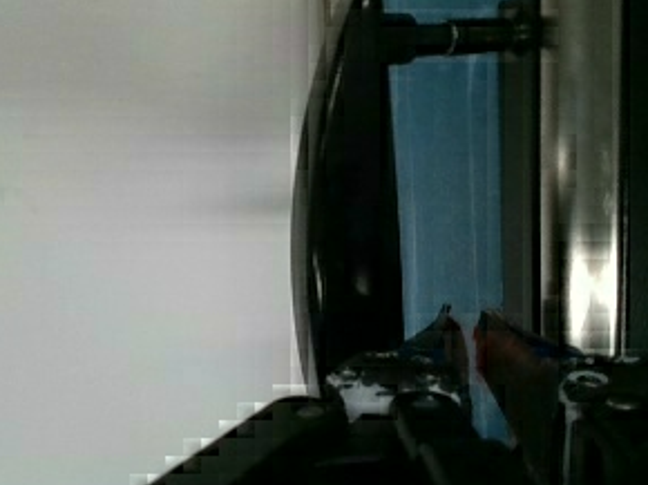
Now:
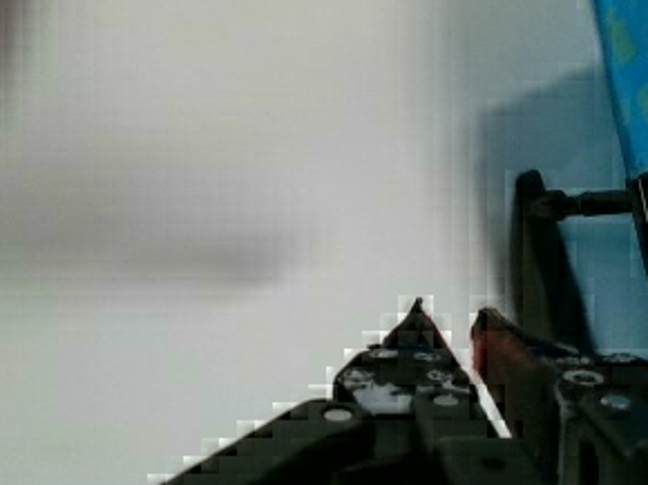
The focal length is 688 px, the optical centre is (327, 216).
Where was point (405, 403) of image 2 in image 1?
on the gripper
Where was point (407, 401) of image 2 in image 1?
on the gripper
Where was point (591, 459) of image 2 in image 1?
on the gripper
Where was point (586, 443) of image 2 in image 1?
on the gripper
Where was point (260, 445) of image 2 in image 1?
on the gripper
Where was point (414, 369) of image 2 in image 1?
on the gripper
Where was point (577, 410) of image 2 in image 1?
on the gripper
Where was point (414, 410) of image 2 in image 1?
on the gripper
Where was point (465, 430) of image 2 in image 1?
on the gripper
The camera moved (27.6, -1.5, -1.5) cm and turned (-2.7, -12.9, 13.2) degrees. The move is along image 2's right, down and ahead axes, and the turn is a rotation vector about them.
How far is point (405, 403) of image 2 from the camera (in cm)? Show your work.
In image 1: it moves with the camera, so can't triangulate
Estimated depth: about 11.9 cm
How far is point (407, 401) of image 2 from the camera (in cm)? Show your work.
In image 1: it moves with the camera, so can't triangulate
Estimated depth: about 11.8 cm
